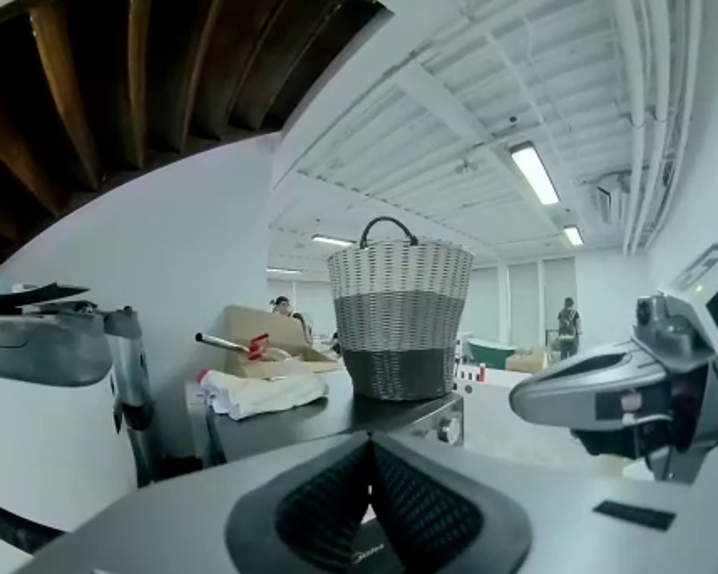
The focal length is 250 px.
Find out if pixel (430, 205) is farther than 6.8 metres from the camera
Write 1 for yes and 0 for no.
0

Find out if pixel (253, 161) is farther than 1 metre from the camera
Write 1 for yes and 0 for no.
1

Find out if pixel (539, 293) is farther than 10 metres from the camera
Write 1 for yes and 0 for no.
0

